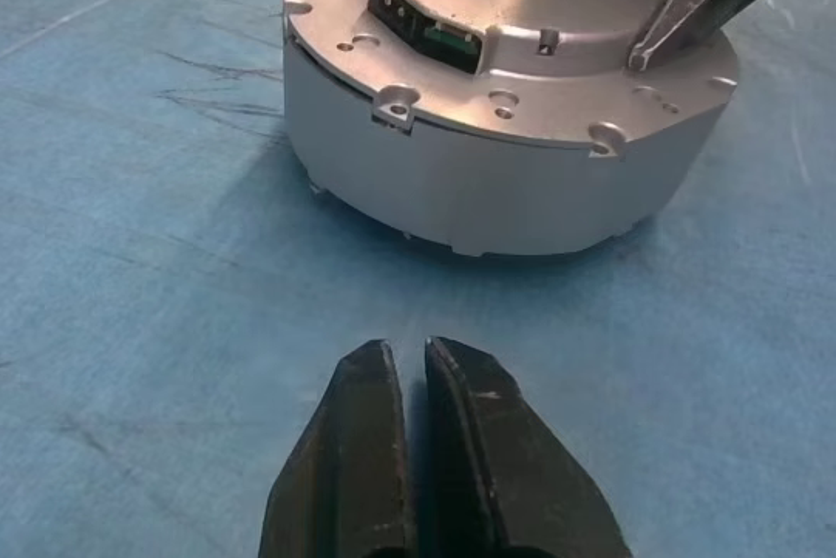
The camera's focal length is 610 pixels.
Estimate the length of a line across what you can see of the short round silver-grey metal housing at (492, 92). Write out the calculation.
Real size ~ 8.4 cm
Edges: (286, 92), (731, 92)
Apparent size = 731 - 286 = 445 px
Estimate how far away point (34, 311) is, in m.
0.11
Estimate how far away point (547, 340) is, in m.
0.12
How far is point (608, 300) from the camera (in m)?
0.12
